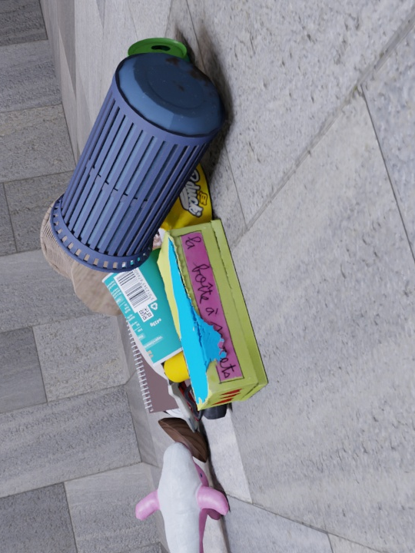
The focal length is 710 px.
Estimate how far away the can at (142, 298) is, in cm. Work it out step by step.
Edge pixels: (114, 272), (163, 362)
True size ≈ 14.8 cm
Apparent size = √((163 − 114)² + (362 − 272)²) = 102 px
Depth = focal length × true size / apparent size = 710 × 14.8 / 102 = 103.0 cm
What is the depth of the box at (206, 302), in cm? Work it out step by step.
Edge pixels: (188, 225), (235, 401)
True size ≈ 23.4 cm
Apparent size = √((235 − 188)² + (401 − 225)²) = 182 px
Depth = focal length × true size / apparent size = 710 × 23.4 / 182 = 91.3 cm
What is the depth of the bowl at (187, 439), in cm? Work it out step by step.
Edge pixels: (161, 418), (209, 457)
True size ≈ 11.7 cm
Apparent size = √((209 − 161)² + (457 − 418)²) = 62 px
Depth = focal length × true size / apparent size = 710 × 11.7 / 62 = 134.0 cm
